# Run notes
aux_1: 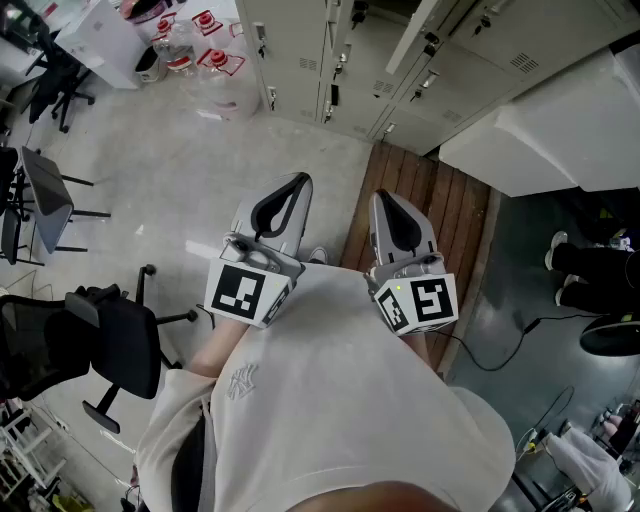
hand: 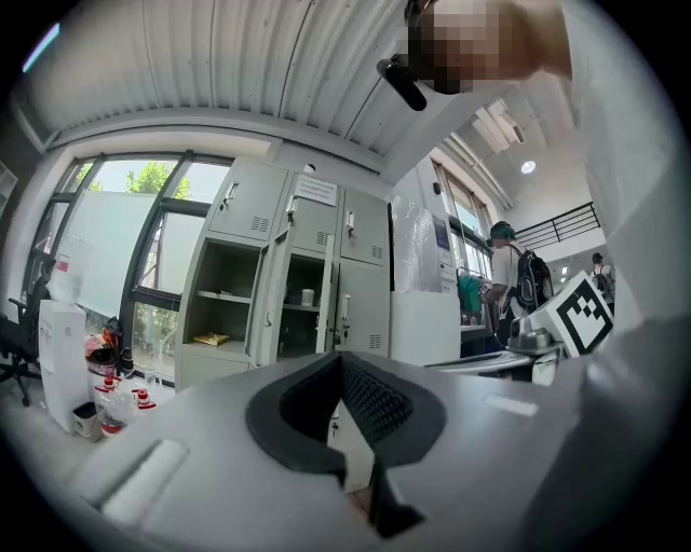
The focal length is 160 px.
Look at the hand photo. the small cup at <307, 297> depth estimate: 71.1cm
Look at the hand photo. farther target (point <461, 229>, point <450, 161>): Point <450, 161>
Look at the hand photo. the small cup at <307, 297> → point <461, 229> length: 366.5cm
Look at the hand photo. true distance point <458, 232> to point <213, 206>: 391.2cm
